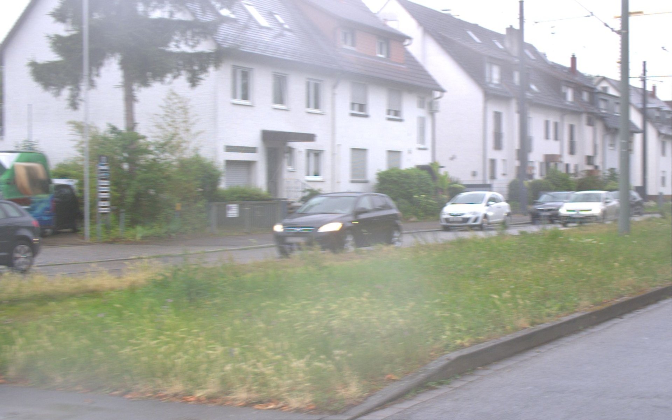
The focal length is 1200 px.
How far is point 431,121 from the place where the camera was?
59.7 meters

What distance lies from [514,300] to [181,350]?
5169 mm

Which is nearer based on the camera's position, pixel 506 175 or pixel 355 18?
pixel 355 18

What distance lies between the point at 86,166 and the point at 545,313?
92.6 ft

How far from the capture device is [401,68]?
185 feet

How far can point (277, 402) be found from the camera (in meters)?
7.89

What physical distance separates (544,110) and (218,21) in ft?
138

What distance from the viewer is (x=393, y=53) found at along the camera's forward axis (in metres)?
57.4

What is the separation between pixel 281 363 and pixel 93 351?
1.71 meters

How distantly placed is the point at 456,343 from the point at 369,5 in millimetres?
52316

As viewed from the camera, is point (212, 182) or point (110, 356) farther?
point (212, 182)

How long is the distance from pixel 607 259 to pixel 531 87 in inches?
1808

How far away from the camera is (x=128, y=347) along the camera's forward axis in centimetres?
883

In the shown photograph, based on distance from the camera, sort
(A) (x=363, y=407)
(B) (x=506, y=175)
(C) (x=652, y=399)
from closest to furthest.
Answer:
(A) (x=363, y=407), (C) (x=652, y=399), (B) (x=506, y=175)

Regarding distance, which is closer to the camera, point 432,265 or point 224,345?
point 224,345

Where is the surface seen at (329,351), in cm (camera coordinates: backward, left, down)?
(-895, 3, 108)

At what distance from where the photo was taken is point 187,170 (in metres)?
35.4

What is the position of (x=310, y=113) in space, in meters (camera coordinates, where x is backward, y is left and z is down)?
(-48.19, 0.93, -3.69)

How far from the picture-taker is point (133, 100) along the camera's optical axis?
146 feet

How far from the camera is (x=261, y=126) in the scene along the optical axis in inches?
1764

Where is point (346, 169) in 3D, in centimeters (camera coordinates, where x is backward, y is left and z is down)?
(-5101, -55, -152)

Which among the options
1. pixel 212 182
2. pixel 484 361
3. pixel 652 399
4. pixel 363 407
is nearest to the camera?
pixel 363 407

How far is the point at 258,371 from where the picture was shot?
8.53m
